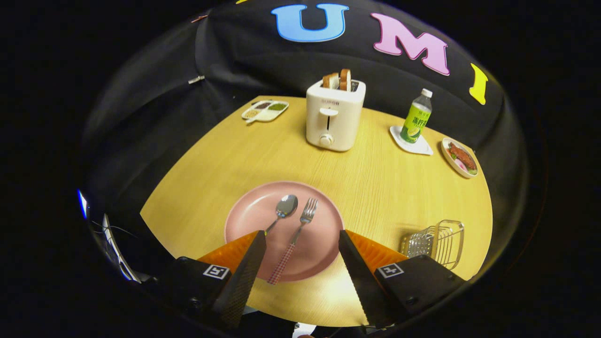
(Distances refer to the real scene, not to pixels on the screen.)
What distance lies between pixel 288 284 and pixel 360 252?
0.17 metres

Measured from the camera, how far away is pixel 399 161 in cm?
34.8

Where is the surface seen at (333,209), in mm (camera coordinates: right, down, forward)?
(50, 68, 256)

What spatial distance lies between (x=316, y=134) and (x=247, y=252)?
0.32 meters

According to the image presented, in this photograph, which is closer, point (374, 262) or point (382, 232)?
point (374, 262)

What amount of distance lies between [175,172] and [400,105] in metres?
0.89

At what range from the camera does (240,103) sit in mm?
783

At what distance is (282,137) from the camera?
0.42 m

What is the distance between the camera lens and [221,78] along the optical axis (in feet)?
1.99

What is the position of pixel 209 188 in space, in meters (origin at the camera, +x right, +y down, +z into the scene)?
(-0.221, 0.035, 0.308)

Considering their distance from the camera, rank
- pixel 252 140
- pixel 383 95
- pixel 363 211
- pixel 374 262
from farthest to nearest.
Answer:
pixel 383 95
pixel 252 140
pixel 363 211
pixel 374 262

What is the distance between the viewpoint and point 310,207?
27.0cm

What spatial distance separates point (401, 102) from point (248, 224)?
0.74m

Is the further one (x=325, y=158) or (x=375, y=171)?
(x=325, y=158)

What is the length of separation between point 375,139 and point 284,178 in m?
0.30

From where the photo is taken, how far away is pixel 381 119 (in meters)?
0.51

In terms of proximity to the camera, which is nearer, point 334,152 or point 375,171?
point 375,171

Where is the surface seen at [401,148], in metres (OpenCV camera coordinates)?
(0.286, -0.092, 0.385)

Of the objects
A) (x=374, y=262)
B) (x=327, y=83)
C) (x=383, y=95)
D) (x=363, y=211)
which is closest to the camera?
(x=374, y=262)

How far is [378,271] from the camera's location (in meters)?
0.07

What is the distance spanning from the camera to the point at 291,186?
0.958 ft

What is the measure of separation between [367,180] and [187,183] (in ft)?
1.46

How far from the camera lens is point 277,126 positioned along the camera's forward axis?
0.46 meters
